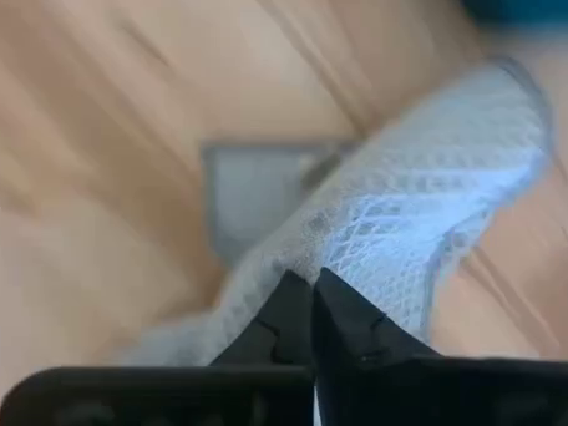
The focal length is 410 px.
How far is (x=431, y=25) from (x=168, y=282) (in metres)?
0.177

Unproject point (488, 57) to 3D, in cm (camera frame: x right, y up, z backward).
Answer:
(9.7, 7.4, -19.7)

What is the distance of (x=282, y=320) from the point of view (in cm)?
7.4

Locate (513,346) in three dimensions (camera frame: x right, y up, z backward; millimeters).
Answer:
(126, -74, -227)

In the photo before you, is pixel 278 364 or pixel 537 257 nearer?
pixel 278 364

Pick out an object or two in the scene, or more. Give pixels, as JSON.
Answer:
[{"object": "grey towel", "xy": [353, 268]}]

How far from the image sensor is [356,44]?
0.190m

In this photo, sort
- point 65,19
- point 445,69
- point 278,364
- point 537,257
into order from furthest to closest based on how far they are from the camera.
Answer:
1. point 537,257
2. point 445,69
3. point 65,19
4. point 278,364

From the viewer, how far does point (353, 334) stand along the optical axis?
0.069m

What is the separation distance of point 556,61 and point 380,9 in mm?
90

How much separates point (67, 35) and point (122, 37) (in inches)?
0.97

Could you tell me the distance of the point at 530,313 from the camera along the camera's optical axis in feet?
0.735

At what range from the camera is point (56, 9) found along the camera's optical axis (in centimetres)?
17.4

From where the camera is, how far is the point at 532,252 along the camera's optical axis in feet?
0.715

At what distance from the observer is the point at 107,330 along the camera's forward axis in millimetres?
202

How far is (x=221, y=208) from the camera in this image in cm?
19.7

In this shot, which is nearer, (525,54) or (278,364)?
(278,364)

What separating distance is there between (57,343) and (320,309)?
17.8 centimetres
